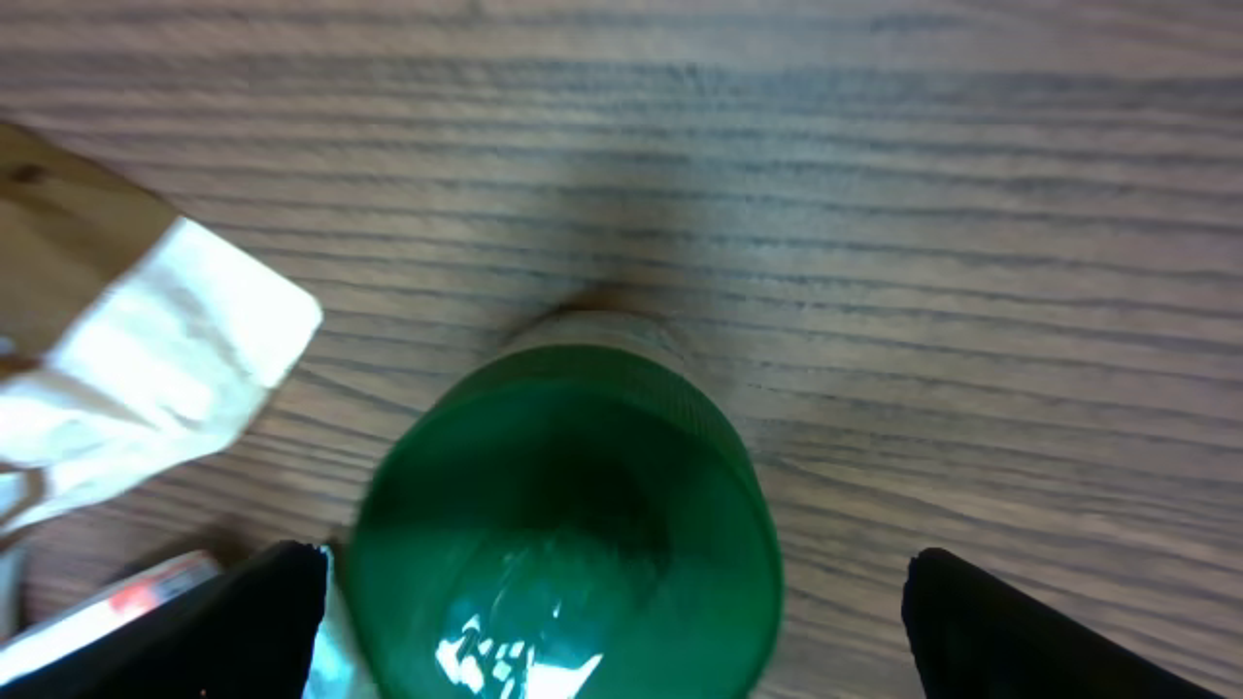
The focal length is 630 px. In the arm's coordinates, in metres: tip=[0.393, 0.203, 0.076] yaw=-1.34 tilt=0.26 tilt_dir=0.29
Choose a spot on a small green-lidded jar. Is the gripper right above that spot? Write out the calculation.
Small green-lidded jar: pixel (564, 564)
Where the gripper would land: (614, 578)
Error right in the image: about -0.007 m
Error up in the image: about 0.006 m
Image right, in the arm's axes = (cos(yaw), sin(yaw)) = (cos(-1.34), sin(-1.34)) = (0.229, -0.973)
Image up, in the arm's axes = (-sin(yaw), cos(yaw)) = (0.973, 0.229)
Move = error right * image right + error up * image up = -0.007 * (0.229, -0.973) + 0.006 * (0.973, 0.229) = (0.004, 0.008) m
New position = tip + move = (0.393, 0.203) + (0.004, 0.008) = (0.397, 0.211) m
Distance to move = sqrt(0.004^2 + 0.008^2) = 0.009 m
Lined up (within 0.02 m)? 0.009 < 0.02, so yes
